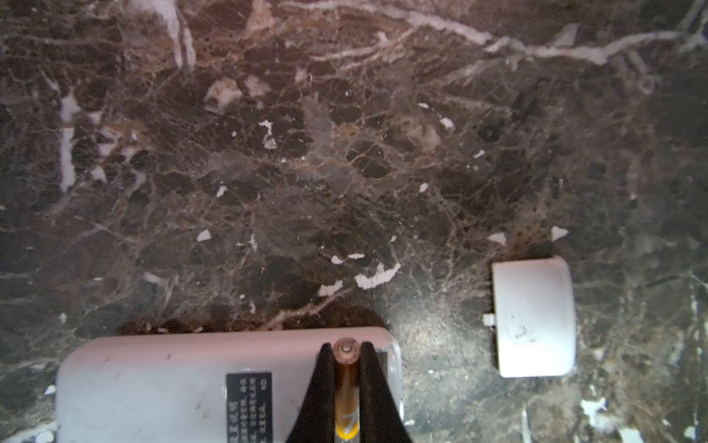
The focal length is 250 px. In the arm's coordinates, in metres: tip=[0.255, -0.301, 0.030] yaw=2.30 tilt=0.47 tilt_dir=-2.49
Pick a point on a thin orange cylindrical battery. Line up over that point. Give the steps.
Thin orange cylindrical battery: pixel (347, 387)
Spot straight below the gripper: (342, 333)
Gap right in the picture ≈ 0.000 m
Gap up in the picture ≈ -0.006 m
Picture right, in the arm's axes = (cos(yaw), sin(yaw)) = (cos(2.30), sin(2.30)) = (-0.666, 0.746)
Picture up, in the arm's axes = (-sin(yaw), cos(yaw)) = (-0.746, -0.666)
Move = gap right × picture right + gap up × picture up = 0.000 × (-0.666, 0.746) + (-0.006) × (-0.746, -0.666) = (0.004, 0.004) m
New position = tip + move = (0.255, -0.301) + (0.004, 0.004) = (0.259, -0.297) m
Length of the move = √(0.004² + 0.004²) = 0.006 m
Already lined up (within 0.02 m)? 0.006 < 0.02, so yes
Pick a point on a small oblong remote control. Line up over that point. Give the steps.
Small oblong remote control: pixel (172, 383)
Spot straight below the gripper: (342, 333)
Gap right in the picture ≈ -0.066 m
Gap up in the picture ≈ -0.009 m
Picture right, in the arm's axes = (cos(yaw), sin(yaw)) = (cos(2.30), sin(2.30)) = (-0.666, 0.746)
Picture up, in the arm's axes = (-sin(yaw), cos(yaw)) = (-0.746, -0.666)
Move = gap right × picture right + gap up × picture up = -0.066 × (-0.666, 0.746) + (-0.009) × (-0.746, -0.666) = (0.051, -0.043) m
New position = tip + move = (0.255, -0.301) + (0.051, -0.043) = (0.306, -0.344) m
Length of the move = √(0.051² + (-0.043)²) = 0.067 m
Already lined up (within 0.02 m)? 0.067 ≥ 0.02, so no
